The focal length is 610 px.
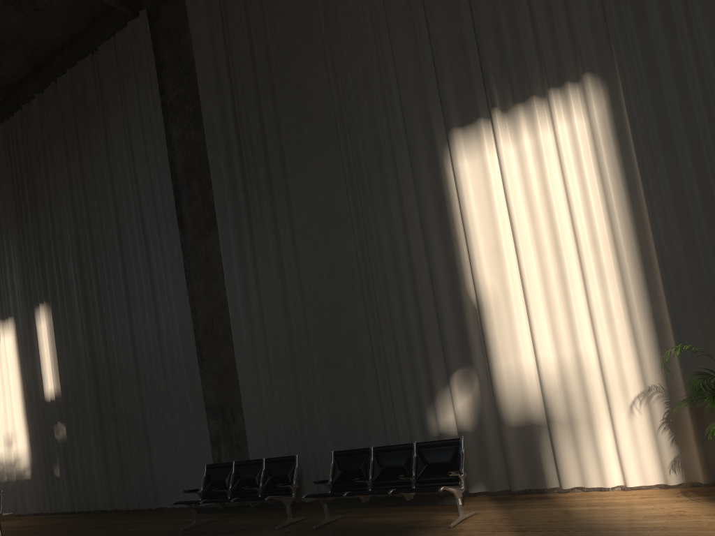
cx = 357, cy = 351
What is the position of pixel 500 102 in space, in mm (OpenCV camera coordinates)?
(1662, -2882, 7108)

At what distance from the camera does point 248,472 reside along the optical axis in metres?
8.49

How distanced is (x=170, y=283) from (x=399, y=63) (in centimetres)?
522

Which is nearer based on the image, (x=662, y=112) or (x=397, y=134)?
(x=662, y=112)

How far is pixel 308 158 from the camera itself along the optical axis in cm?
870

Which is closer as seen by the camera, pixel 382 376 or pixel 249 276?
pixel 382 376

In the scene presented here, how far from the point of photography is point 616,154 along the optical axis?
6416mm

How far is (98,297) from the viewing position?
11699 millimetres

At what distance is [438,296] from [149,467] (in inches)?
251

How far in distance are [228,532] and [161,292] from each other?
4689 mm

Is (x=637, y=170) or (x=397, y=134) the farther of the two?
(x=397, y=134)

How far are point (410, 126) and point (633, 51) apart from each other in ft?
8.58

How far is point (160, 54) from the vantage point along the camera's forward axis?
1073 cm

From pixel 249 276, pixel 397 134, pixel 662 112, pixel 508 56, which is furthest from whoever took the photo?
pixel 249 276

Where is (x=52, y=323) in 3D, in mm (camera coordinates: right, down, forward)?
(-6332, -569, 12719)

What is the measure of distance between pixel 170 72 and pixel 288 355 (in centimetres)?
561

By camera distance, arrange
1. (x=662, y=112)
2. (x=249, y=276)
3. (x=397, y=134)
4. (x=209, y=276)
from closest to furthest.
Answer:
(x=662, y=112) < (x=397, y=134) < (x=249, y=276) < (x=209, y=276)

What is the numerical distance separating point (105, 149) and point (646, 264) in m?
9.58

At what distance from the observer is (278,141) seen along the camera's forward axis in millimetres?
8975

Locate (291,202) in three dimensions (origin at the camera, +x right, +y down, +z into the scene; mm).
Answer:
(-961, -2168, 8933)

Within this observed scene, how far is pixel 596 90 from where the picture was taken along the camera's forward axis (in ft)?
21.3

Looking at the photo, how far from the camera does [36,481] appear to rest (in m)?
13.2

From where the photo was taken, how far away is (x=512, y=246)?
7.10 meters
